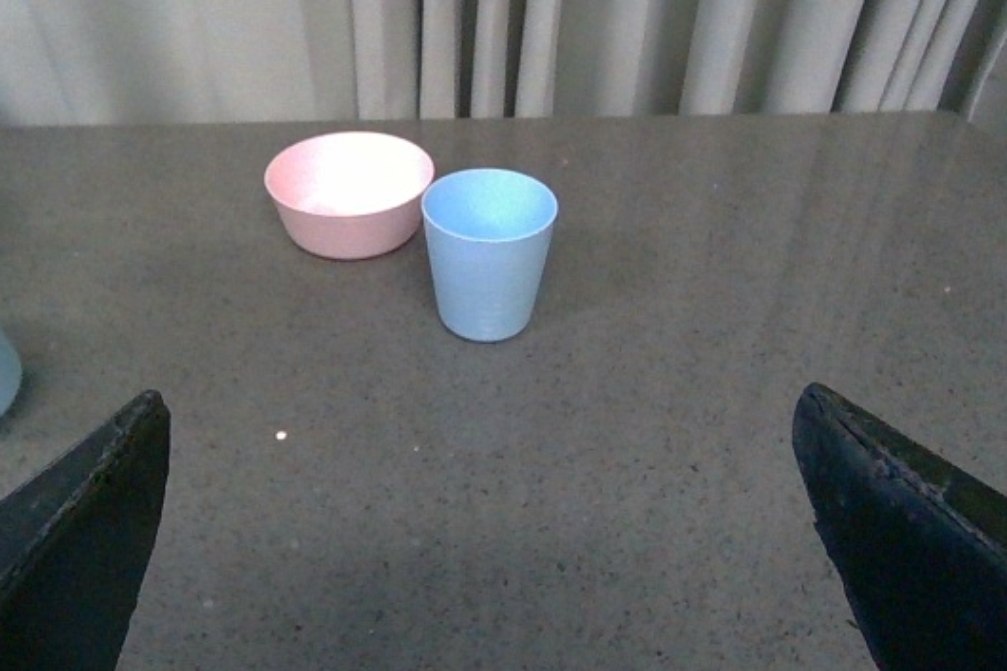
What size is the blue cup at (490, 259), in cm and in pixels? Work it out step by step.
Actual size ≈ 10.4 cm
Edge pixels: (490, 170), (490, 341)
Size in the image = 341 − 170 = 171 px
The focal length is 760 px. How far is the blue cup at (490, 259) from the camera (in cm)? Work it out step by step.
Depth = focal length × actual size ÷ size in the image = 760 × 10.4 ÷ 171 = 46.2 cm
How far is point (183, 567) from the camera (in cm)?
33.4
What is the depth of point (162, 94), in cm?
72.1
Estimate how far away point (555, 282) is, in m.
0.503
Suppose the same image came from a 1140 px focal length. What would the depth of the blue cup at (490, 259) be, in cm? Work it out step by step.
Depth = focal length × actual size ÷ size in the image = 1140 × 10.4 ÷ 171 = 69.3 cm
